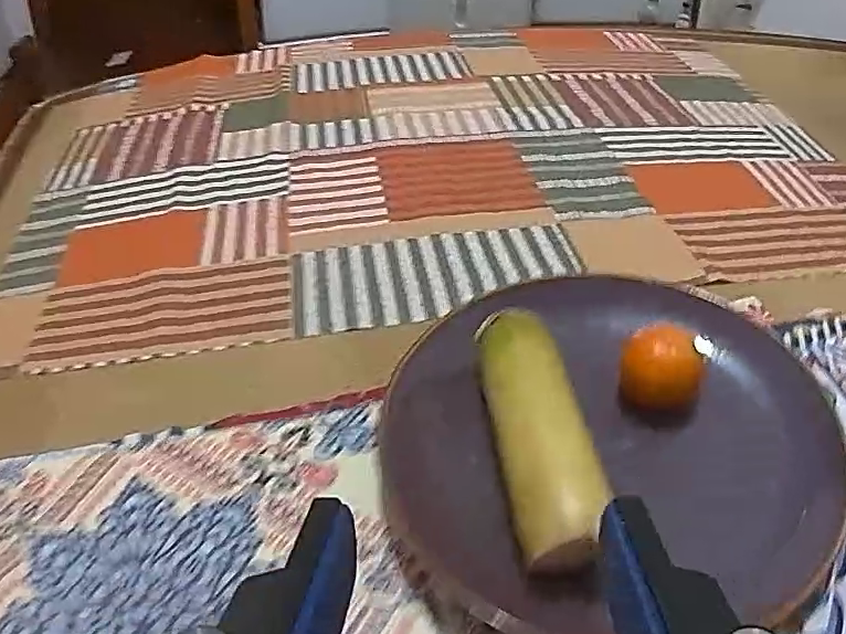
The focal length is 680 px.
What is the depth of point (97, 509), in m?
0.258
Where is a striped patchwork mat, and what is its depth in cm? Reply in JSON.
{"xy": [434, 205], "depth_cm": 75.8}
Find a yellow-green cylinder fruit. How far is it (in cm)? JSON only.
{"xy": [541, 443], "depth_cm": 24.0}
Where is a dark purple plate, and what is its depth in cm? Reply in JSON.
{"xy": [757, 482], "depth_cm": 26.4}
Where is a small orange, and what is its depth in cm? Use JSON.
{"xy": [661, 365], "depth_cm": 27.8}
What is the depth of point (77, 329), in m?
0.598
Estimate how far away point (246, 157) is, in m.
0.838
